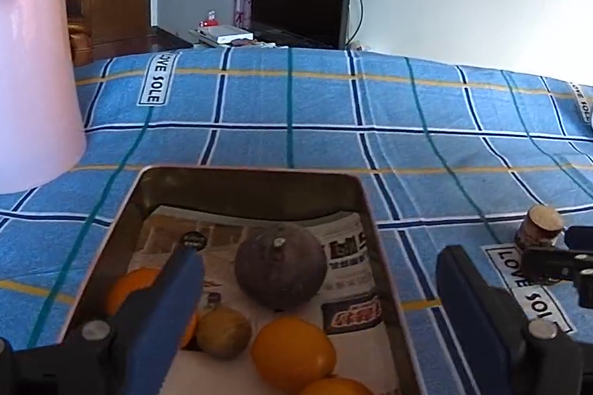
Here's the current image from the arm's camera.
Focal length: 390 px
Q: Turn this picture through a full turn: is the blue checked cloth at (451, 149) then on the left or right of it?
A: right
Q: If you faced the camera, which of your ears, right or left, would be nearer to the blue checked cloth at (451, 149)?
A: left
